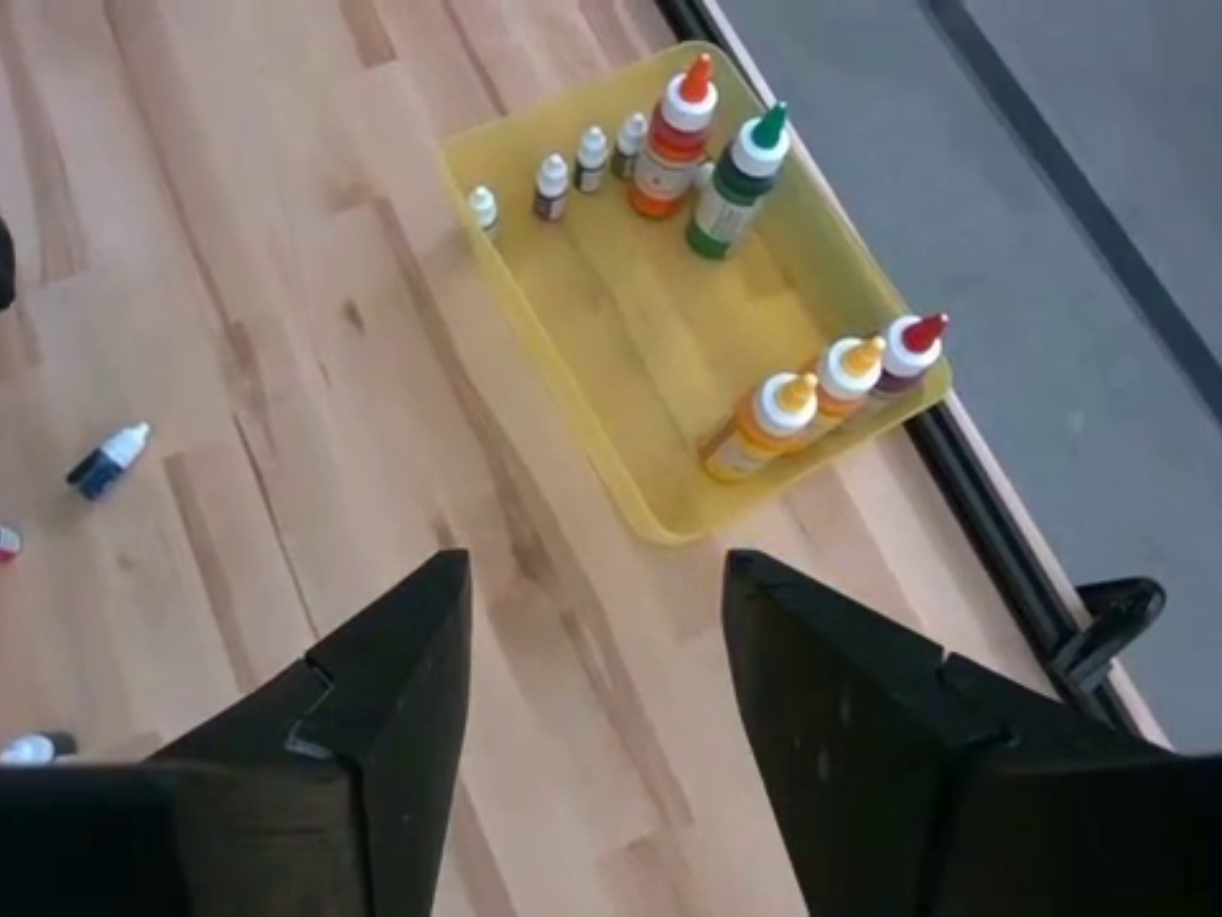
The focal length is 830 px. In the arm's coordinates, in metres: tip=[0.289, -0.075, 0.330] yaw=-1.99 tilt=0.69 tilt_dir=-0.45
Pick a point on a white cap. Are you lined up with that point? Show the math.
White cap: at (553, 169)
Where the gripper would land if it went straight down: (535, 699)
Error right in the image: about 0.009 m
Error up in the image: about 0.293 m
Image right, in the arm's axes = (cos(yaw), sin(yaw)) = (cos(-1.99), sin(-1.99)) = (-0.407, -0.913)
Image up, in the arm's axes = (-sin(yaw), cos(yaw)) = (0.913, -0.407)
Move = error right * image right + error up * image up = 0.009 * (-0.407, -0.913) + 0.293 * (0.913, -0.407) = (0.264, -0.127) m
Goal = tip + move = (0.289, -0.075) + (0.264, -0.127) = (0.553, -0.202) m
Length of the move = sqrt(0.264^2 + (-0.127)^2) = 0.293 m
Lined up (within 0.02 m)? 0.293 >= 0.02, so no
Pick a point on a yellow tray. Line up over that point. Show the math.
Yellow tray: at (660, 329)
Where the gripper would land if it went straight down: (535, 699)
Error right in the image: about 0.075 m
Error up in the image: about 0.215 m
Image right, in the arm's axes = (cos(yaw), sin(yaw)) = (cos(-1.99), sin(-1.99)) = (-0.407, -0.913)
Image up, in the arm's axes = (-sin(yaw), cos(yaw)) = (0.913, -0.407)
Move = error right * image right + error up * image up = 0.075 * (-0.407, -0.913) + 0.215 * (0.913, -0.407) = (0.166, -0.156) m
Goal = tip + move = (0.289, -0.075) + (0.166, -0.156) = (0.455, -0.231) m
Length of the move = sqrt(0.166^2 + (-0.156)^2) = 0.228 m
Lined up already (within 0.02 m)? 0.228 >= 0.02, so no
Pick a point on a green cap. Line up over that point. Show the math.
Green cap: at (770, 128)
Where the gripper would land if it went straight down: (535, 699)
Error right in the image: about 0.117 m
Error up in the image: about 0.276 m
Image right, in the arm's axes = (cos(yaw), sin(yaw)) = (cos(-1.99), sin(-1.99)) = (-0.407, -0.913)
Image up, in the arm's axes = (-sin(yaw), cos(yaw)) = (0.913, -0.407)
Move = error right * image right + error up * image up = 0.117 * (-0.407, -0.913) + 0.276 * (0.913, -0.407) = (0.204, -0.219) m
Goal = tip + move = (0.289, -0.075) + (0.204, -0.219) = (0.493, -0.294) m
Length of the move = sqrt(0.204^2 + (-0.219)^2) = 0.299 m
Lined up already (within 0.02 m)? 0.299 >= 0.02, so no
